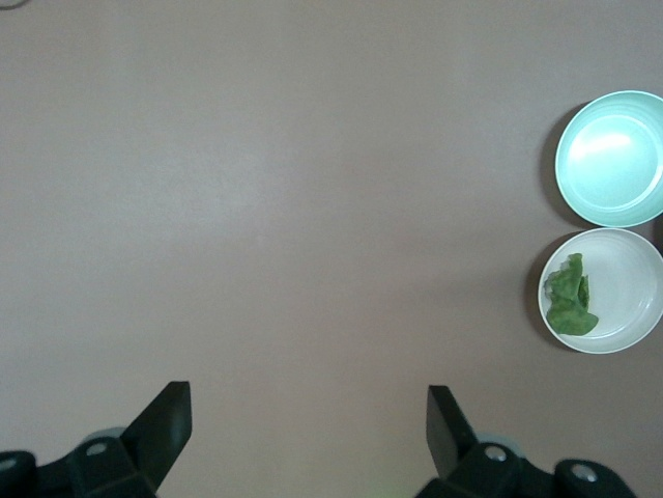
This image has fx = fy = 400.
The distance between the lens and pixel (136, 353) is 26.2in.
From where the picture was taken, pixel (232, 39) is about 23.7in away.
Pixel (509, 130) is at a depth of 24.0in.
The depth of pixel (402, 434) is 26.5in.
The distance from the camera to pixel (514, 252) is 24.8in.
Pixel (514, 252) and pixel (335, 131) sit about 13.3in from each other.
